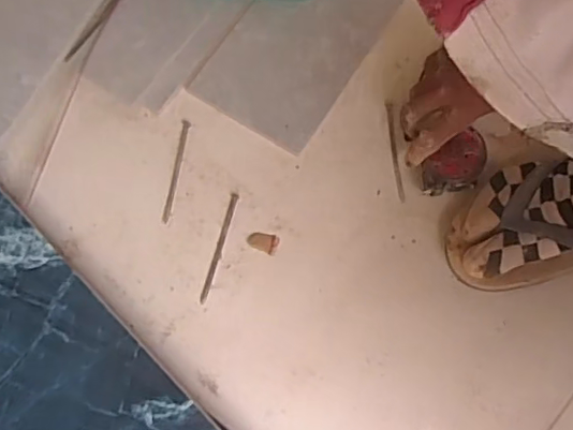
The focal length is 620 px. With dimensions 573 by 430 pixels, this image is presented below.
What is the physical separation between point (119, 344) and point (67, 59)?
0.305 metres

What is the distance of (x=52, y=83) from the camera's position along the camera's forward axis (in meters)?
0.658

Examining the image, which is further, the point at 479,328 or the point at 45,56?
the point at 45,56

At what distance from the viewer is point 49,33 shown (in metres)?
0.664

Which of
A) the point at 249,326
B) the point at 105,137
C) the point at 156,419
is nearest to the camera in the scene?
the point at 156,419

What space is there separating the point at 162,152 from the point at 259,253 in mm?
147

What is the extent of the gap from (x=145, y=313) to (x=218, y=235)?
0.325ft

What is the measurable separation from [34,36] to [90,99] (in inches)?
3.37

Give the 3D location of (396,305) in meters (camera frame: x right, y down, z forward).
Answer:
(0.106, 0.085, 0.590)

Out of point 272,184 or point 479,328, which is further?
point 272,184

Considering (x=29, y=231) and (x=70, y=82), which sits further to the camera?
(x=70, y=82)

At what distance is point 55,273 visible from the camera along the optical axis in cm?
57.8

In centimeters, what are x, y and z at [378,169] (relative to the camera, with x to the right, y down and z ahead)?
(9.4, -4.6, 62.5)

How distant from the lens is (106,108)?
0.661 meters

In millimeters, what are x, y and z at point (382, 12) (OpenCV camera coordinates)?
(105, -221, 660)

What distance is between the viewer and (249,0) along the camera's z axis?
2.185 feet

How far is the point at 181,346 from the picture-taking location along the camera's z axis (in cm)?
59.5

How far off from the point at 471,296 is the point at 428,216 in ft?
0.285

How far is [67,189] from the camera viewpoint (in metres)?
0.636

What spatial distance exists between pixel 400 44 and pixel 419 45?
0.065ft

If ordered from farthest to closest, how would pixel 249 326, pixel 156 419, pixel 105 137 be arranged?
1. pixel 105 137
2. pixel 249 326
3. pixel 156 419

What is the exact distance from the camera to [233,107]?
0.648 meters

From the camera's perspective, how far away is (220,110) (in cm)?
65.1
